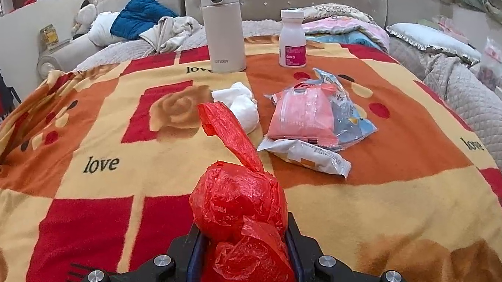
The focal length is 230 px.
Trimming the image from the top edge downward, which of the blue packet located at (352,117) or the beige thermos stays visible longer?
the blue packet
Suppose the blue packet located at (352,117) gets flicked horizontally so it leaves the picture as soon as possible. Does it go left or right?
right
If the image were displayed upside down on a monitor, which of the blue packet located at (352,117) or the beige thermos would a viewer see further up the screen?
the blue packet
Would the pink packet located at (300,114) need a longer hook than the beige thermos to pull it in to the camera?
no
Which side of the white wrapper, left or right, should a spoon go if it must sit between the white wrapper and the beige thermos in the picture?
left
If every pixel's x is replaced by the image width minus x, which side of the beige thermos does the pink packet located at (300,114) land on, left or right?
left
